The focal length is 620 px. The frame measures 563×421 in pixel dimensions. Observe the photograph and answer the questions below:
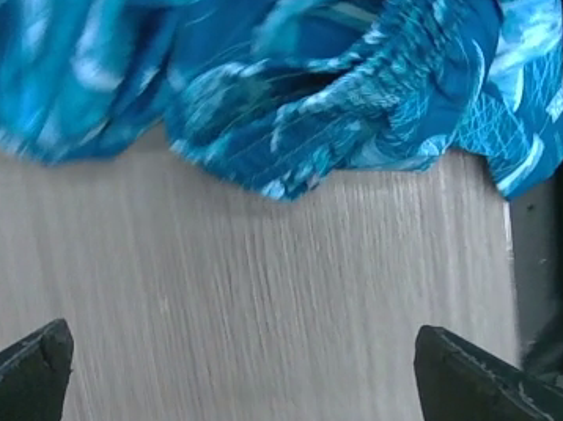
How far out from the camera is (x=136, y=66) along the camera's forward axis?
0.253 metres

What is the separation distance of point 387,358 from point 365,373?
13 mm

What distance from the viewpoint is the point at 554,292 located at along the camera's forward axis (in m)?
0.317

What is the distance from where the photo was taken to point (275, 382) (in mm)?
314

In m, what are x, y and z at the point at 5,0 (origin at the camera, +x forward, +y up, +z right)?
(0.251, 0.084, -0.111)

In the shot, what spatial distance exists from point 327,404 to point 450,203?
0.392 ft

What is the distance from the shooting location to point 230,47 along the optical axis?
25.1 cm

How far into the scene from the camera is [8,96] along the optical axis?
0.260 meters

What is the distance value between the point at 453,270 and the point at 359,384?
75 millimetres

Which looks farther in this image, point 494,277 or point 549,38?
point 494,277

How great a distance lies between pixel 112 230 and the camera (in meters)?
0.311

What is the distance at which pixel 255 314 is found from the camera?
0.312m

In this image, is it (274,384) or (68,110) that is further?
(274,384)

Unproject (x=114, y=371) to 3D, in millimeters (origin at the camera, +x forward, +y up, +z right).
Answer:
(317, -85, -88)

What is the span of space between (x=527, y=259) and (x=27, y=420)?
0.270m

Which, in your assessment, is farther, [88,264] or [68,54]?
[88,264]

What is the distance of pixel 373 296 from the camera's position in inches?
12.16

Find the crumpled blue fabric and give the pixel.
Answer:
[231, 24]
